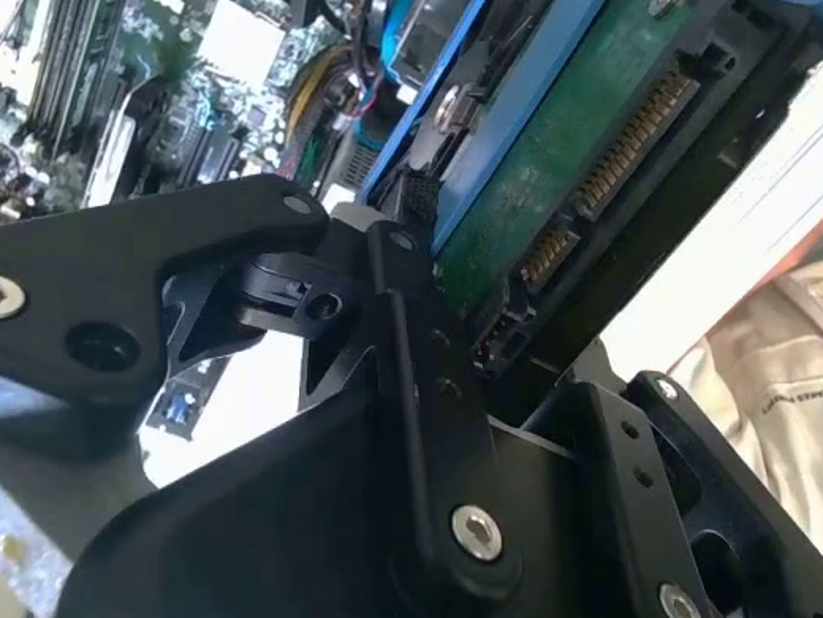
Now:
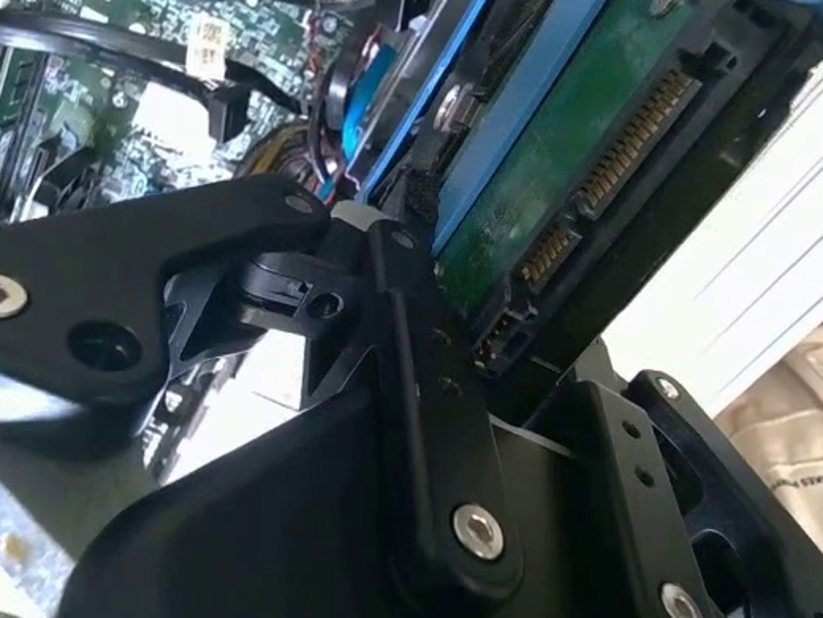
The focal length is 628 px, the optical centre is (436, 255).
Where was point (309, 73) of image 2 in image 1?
[348, 5]
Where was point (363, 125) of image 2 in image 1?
[400, 35]
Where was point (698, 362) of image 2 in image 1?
[696, 273]
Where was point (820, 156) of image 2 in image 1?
hidden
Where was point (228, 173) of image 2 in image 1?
[279, 99]
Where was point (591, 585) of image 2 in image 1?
on the gripper
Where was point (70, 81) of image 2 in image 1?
[144, 19]
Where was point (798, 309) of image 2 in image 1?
[785, 221]
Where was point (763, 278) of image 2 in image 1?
[752, 191]
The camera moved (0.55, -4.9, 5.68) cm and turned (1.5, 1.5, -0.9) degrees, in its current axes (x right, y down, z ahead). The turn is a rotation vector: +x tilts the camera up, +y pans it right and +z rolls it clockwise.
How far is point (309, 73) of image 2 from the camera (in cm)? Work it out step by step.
In image 1: (348, 5)
Lens distortion: small
Without the rotation = (348, 5) rotated by (-1.5, -1.5, 0.9) degrees = (336, 21)
Parallax in y = 21 - 73 = -52 px
Pixels from centre = 21 - 255 = -234 px
Depth = (focal length × move down - pixels from centre × move ahead) / parallax = (628 × (-4.9) - (-234) × 5.68) / (-52) = (-3077.2 - (-1329.12)) / (-52) = -1748.08 / (-52) = 33.6 cm
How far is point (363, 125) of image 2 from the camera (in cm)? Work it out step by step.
In image 1: (400, 35)
Lens distortion: small
Without the rotation = (400, 35) rotated by (-1.5, -1.5, 0.9) degrees = (387, 52)
Parallax in y = 52 - 125 = -73 px
Pixels from centre = 52 - 255 = -203 px
Depth = (focal length × move down - pixels from centre × move ahead) / parallax = (628 × (-4.9) - (-203) × 5.68) / (-73) = (-3077.2 - (-1153.04)) / (-73) = -1924.16 / (-73) = 26.4 cm
